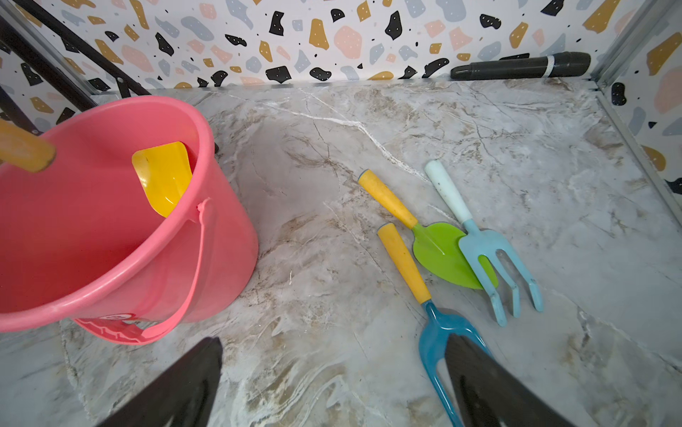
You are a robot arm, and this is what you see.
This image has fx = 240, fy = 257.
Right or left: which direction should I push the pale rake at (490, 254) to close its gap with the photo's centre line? left
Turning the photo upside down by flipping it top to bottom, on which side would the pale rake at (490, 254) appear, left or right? right
